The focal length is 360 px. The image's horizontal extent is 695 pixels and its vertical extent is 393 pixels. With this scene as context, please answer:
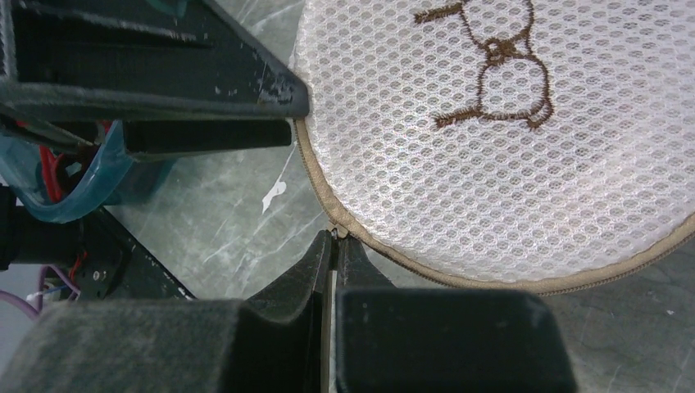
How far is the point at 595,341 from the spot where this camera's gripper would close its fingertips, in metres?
0.15

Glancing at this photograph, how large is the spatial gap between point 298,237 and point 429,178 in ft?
0.59

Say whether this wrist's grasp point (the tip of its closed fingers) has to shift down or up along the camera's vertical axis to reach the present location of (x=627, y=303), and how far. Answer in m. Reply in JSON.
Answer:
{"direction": "down", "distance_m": 0.039}

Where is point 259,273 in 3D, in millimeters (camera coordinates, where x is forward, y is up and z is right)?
(301, -67, -80)

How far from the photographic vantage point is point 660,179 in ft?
0.38

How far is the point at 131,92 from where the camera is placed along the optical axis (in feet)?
0.35

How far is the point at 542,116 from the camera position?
122 millimetres

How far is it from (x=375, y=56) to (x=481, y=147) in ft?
0.17

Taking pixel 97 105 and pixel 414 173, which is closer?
pixel 97 105

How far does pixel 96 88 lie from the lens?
0.334ft

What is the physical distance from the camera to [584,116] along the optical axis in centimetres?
11.9

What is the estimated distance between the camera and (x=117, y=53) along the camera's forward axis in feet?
0.34

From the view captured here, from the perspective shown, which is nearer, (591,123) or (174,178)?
(591,123)

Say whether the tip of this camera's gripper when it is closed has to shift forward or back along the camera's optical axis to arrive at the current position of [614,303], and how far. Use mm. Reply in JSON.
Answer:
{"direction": "forward", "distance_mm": 40}

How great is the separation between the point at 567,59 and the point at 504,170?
4.4cm

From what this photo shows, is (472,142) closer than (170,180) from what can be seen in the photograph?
Yes

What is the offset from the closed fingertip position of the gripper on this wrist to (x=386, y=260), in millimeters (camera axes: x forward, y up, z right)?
(103, -28, 29)

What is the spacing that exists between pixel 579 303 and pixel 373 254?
0.421ft

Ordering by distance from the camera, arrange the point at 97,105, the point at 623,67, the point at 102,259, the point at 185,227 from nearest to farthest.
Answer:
the point at 97,105, the point at 623,67, the point at 185,227, the point at 102,259

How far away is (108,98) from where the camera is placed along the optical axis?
0.10 metres

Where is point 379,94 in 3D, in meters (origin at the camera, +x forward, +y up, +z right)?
(0.136, 0.039, 0.010)

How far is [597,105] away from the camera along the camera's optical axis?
119 millimetres

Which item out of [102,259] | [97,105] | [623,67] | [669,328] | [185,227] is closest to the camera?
[97,105]

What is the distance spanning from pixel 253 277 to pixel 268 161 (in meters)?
0.10

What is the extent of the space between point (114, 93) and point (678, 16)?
0.18m

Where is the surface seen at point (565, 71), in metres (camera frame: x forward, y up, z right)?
(0.121, 0.042, 0.073)

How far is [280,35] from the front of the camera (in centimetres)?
34.4
